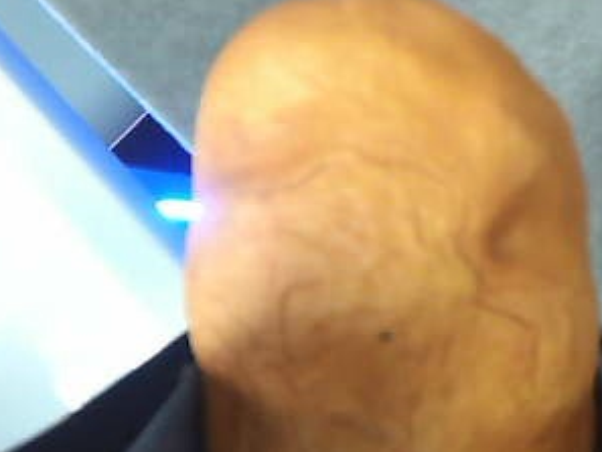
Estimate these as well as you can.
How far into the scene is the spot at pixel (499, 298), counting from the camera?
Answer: The distance between the lens and the spot at pixel (499, 298) is 10.1 centimetres.
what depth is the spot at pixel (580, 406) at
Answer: Measured from the camera, the spot at pixel (580, 406) is 10.8 centimetres away.
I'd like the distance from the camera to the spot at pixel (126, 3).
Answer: The spot at pixel (126, 3) appears at a camera distance of 28.5 centimetres.
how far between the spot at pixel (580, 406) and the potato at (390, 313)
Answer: The spot at pixel (580, 406) and the potato at (390, 313) are 2.8 centimetres apart.
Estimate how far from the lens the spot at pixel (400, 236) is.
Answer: From the look of it, the spot at pixel (400, 236) is 9.9 centimetres from the camera.
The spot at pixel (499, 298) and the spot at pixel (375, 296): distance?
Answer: The distance from the spot at pixel (499, 298) to the spot at pixel (375, 296) is 1.4 centimetres.
